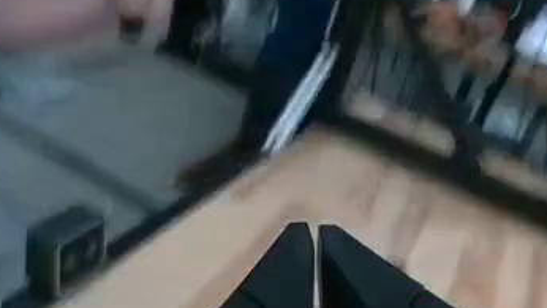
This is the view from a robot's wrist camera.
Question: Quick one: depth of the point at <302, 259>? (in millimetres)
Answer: 86 millimetres.

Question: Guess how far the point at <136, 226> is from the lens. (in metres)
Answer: 0.424 metres.

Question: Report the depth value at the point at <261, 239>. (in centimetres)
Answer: 45.5 centimetres.

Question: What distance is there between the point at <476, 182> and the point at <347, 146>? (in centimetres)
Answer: 16.9 centimetres.

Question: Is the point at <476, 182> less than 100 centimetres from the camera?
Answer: Yes.

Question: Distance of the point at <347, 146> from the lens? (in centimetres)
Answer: 66.8 centimetres.

